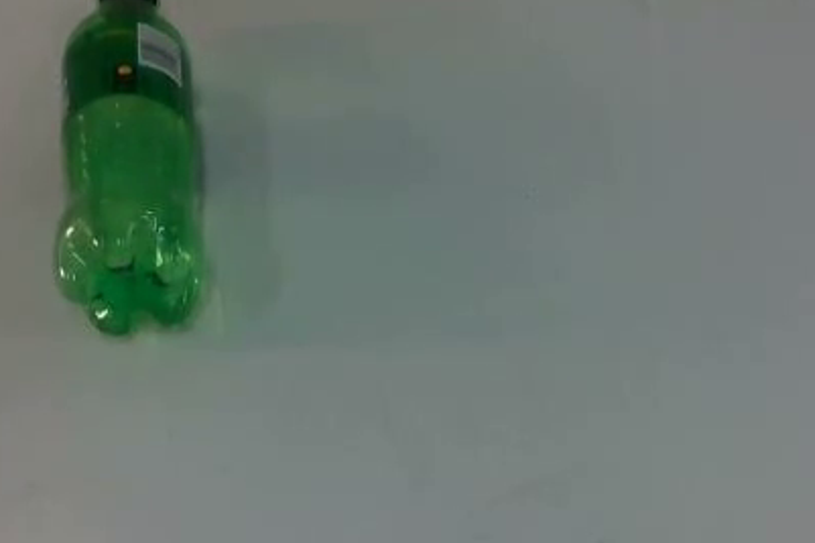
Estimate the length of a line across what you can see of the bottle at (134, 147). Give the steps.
Actual size ~ 6.2 cm
Edge pixels: (64, 147), (200, 147)
Size in pixels = 200 - 64 = 136 px
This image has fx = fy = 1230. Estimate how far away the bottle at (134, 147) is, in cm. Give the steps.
Depth = focal length * actual size / size in pixels = 1230 * 6.2 / 136 = 56.1 cm
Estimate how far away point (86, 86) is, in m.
0.57
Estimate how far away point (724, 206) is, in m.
0.59
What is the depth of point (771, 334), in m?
0.53
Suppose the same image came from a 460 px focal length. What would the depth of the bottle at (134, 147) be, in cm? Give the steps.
Depth = focal length * actual size / size in pixels = 460 * 6.2 / 136 = 21.0 cm
